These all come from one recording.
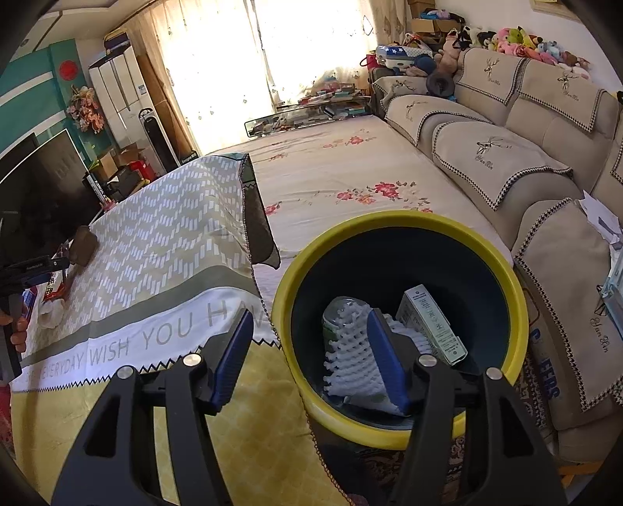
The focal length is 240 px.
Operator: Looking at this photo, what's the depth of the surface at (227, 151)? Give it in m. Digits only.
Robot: 2.22
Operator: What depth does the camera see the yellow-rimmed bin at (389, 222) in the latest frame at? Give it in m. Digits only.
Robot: 0.26
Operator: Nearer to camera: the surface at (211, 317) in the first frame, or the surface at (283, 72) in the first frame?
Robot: surface at (211, 317) in the first frame
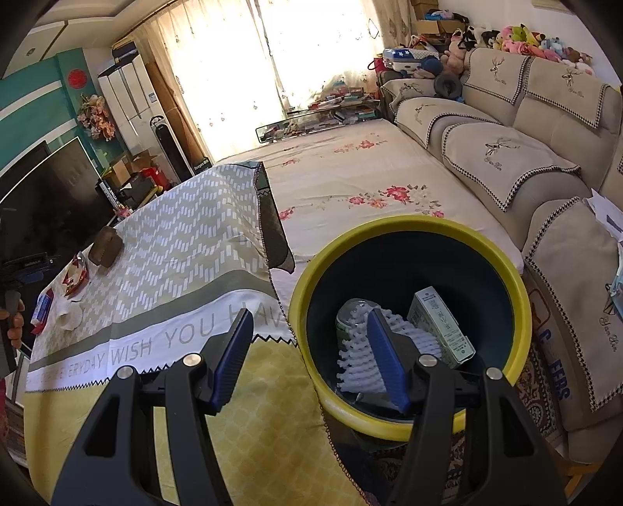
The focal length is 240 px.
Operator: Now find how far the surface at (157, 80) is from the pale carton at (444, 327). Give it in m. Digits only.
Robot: 3.21
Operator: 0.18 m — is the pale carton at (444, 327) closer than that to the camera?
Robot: No.
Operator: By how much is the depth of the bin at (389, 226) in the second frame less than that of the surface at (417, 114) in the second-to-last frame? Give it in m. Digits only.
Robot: 0.95
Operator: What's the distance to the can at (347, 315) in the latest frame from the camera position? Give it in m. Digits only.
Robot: 0.28
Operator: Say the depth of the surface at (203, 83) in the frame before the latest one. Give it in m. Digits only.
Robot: 2.00
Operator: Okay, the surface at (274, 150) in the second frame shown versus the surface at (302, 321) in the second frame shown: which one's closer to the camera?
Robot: surface at (302, 321) in the second frame shown
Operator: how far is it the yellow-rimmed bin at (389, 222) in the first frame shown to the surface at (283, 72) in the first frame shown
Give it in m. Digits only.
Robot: 2.69
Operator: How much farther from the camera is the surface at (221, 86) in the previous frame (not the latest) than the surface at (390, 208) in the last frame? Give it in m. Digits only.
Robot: 1.01
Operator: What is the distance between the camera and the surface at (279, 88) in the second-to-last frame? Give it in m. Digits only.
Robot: 2.20
